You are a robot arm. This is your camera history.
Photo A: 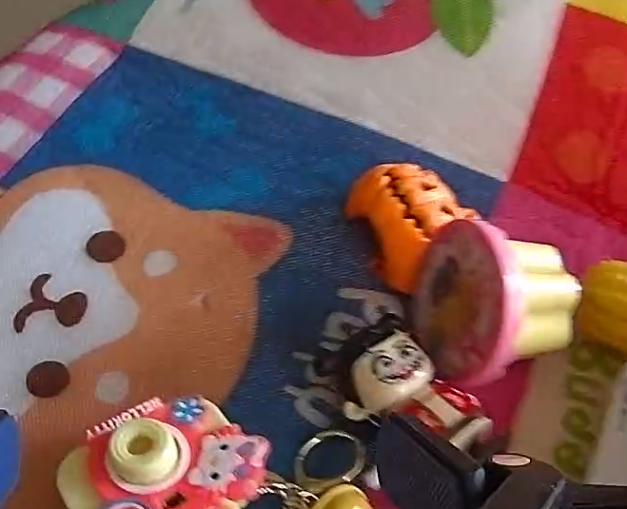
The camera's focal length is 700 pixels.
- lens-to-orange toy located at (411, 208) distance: 27 centimeters
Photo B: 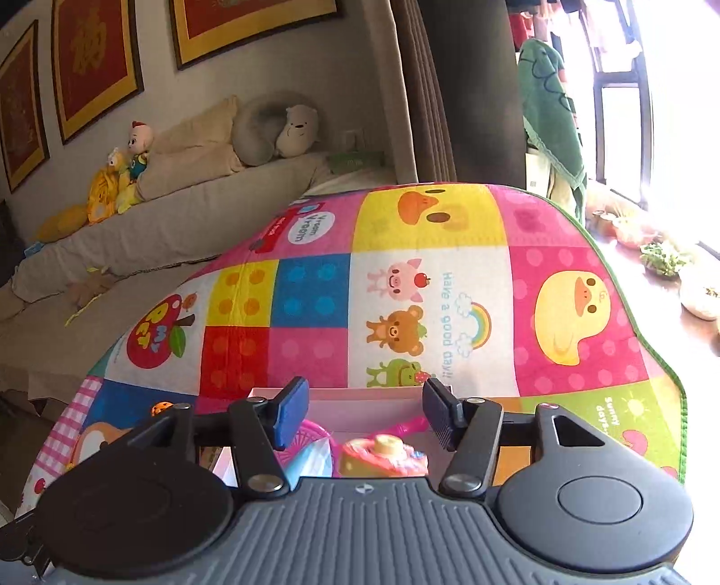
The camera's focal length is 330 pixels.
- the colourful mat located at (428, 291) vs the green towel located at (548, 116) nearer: The colourful mat
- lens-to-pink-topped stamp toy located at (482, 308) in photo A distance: 22 centimeters
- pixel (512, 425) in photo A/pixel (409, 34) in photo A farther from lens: Pixel (409, 34) in photo A
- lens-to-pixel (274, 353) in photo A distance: 25 centimeters
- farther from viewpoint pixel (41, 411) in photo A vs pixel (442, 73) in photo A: Pixel (442, 73) in photo A
